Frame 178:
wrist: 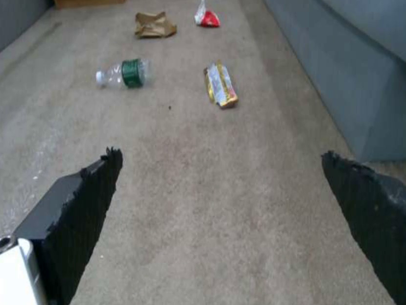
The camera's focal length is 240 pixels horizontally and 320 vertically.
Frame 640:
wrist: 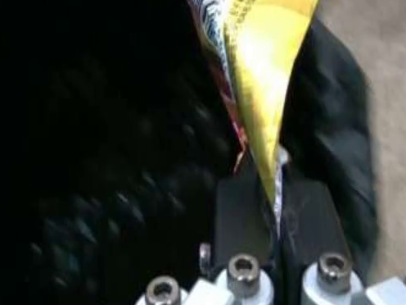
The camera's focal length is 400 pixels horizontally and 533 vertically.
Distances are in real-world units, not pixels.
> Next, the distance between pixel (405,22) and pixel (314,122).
They're about 68.0 centimetres apart.
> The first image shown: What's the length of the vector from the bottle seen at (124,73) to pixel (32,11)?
I get 92.9 centimetres.
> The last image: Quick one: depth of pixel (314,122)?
17.7 centimetres or so.
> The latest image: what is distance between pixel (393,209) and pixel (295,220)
Straight line: 50.1 centimetres.
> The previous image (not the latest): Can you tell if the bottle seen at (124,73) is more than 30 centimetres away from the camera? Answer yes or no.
Yes.
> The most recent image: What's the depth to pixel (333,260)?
9.0 centimetres, roughly.
